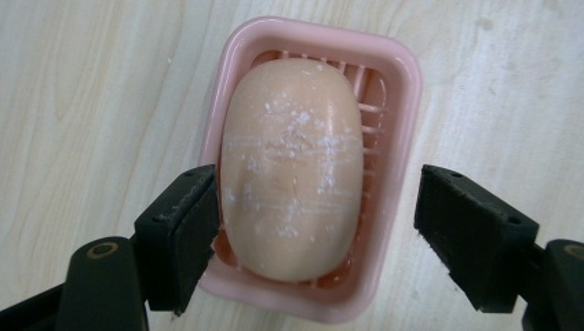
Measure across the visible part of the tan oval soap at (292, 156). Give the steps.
Actual span ≈ 8.8 cm
Endpoints: (292, 59), (292, 280)
Apparent span = 280 − 59 = 221 px
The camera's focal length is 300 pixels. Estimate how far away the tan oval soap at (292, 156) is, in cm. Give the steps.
Distance from the camera = focal length × actual span ÷ apparent span = 300 × 8.8 ÷ 221 = 11.9 cm
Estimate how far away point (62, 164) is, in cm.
16.8
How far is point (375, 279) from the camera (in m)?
0.123
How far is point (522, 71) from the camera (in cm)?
14.7
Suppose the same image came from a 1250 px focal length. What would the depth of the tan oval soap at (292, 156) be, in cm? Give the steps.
Distance from the camera = focal length × actual span ÷ apparent span = 1250 × 8.8 ÷ 221 = 49.8 cm
